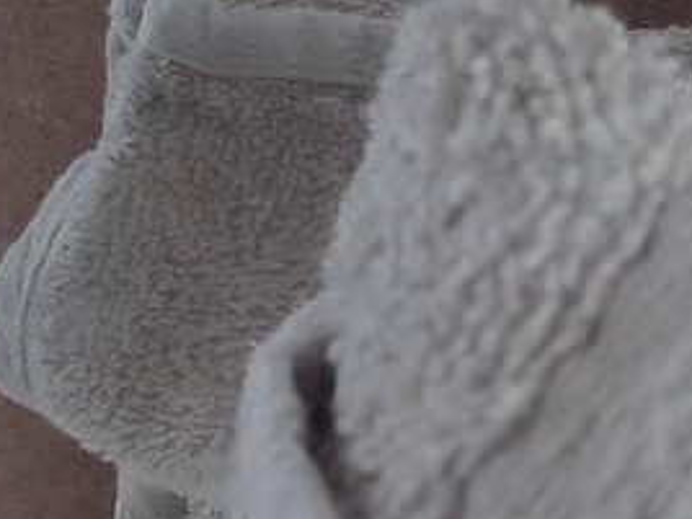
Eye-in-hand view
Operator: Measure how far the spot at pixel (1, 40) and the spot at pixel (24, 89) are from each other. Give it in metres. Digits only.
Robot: 0.014
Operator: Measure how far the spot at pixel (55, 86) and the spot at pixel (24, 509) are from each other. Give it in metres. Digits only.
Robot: 0.080
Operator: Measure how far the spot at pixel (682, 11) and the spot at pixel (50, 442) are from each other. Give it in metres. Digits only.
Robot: 0.140
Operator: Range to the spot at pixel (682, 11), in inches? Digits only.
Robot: 7.3
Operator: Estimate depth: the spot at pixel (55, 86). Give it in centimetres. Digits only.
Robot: 25.9
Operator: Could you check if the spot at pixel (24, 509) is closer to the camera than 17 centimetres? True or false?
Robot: false
